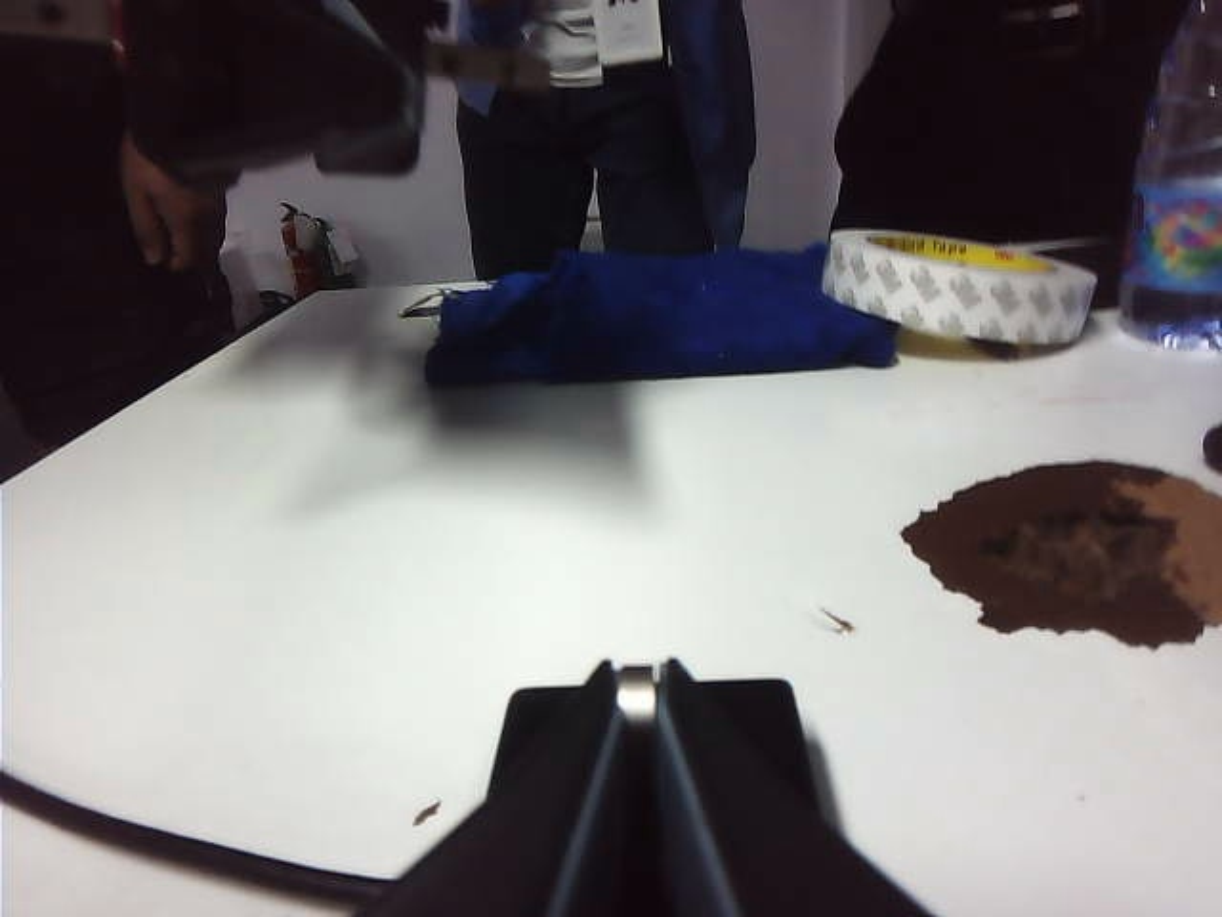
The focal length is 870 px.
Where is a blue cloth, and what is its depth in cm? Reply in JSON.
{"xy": [608, 316], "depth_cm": 40.2}
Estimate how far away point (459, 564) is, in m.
0.240
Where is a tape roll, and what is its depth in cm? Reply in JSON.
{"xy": [951, 287], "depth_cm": 35.7}
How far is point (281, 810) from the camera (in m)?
0.164
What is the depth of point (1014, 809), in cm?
15.8
